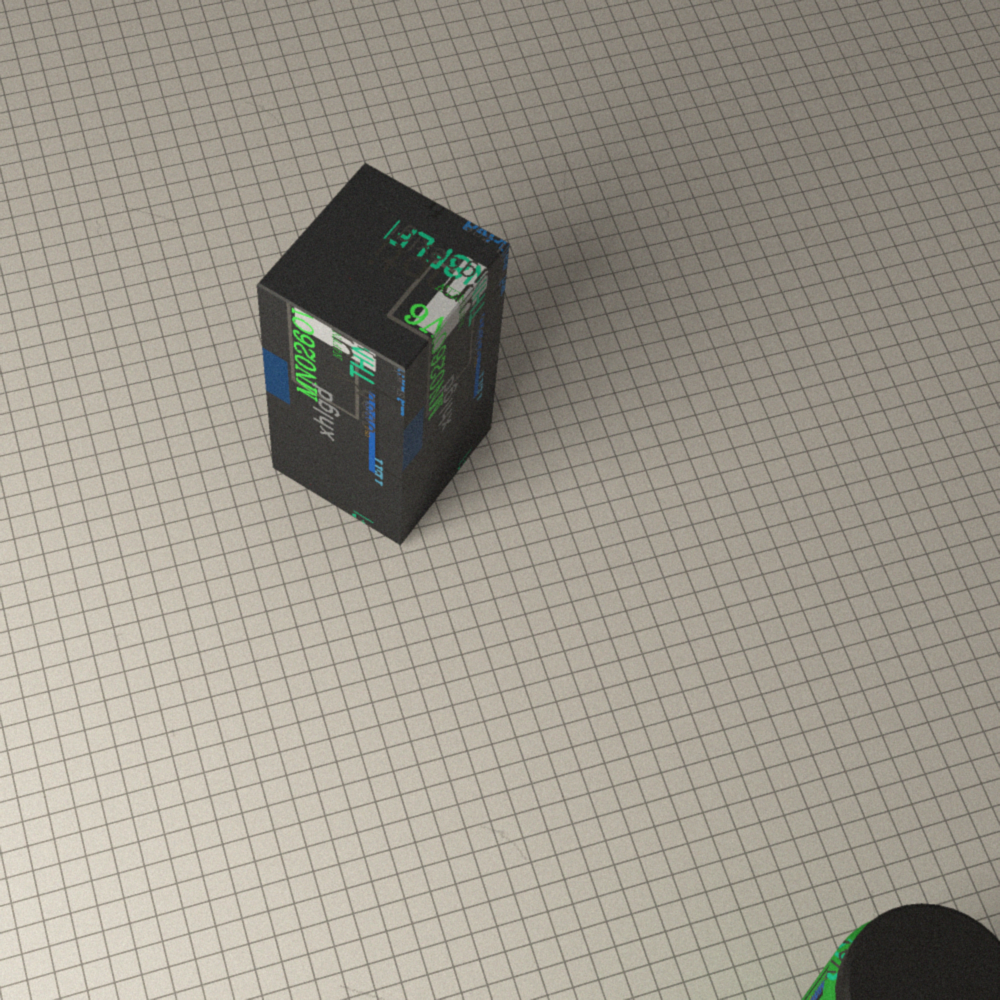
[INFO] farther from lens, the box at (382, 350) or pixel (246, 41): Pixel (246, 41)
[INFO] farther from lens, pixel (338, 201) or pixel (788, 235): Pixel (788, 235)
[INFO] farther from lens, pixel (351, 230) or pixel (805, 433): Pixel (805, 433)
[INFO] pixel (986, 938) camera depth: 65.5 centimetres
